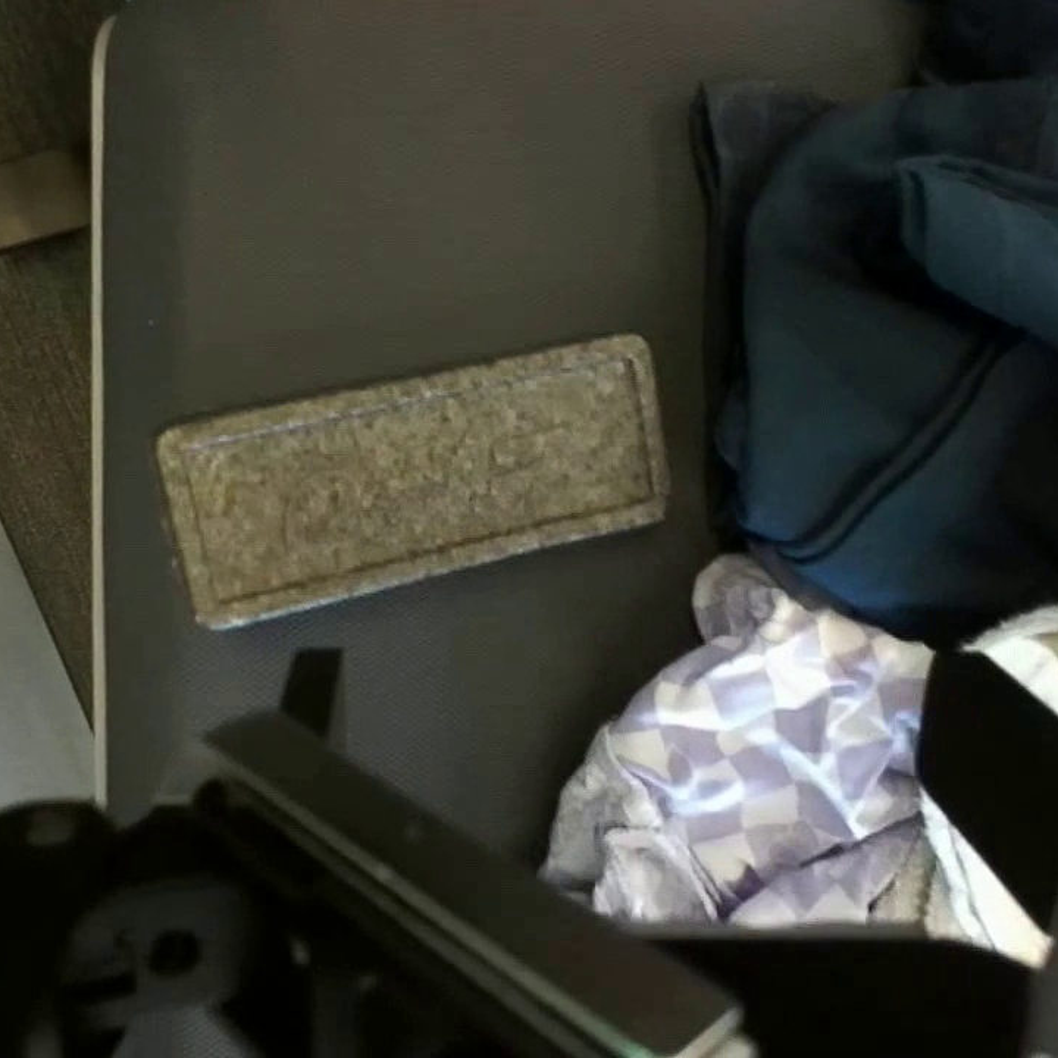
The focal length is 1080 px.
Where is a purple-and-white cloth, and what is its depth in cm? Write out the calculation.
Pixel: (741, 798)
Edge pixels: (625, 710), (907, 852)
Size in the image = √((907 − 625)² + (852 − 710)²) = 316 px
Physical size ≈ 8.4 cm
Depth = focal length × physical size ÷ size in the image = 1080 × 8.4 ÷ 316 = 28.7 cm
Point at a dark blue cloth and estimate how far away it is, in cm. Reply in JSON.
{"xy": [1048, 413], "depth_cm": 25.3}
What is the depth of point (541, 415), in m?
0.288
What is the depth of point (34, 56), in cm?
94.0
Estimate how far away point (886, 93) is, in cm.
30.4
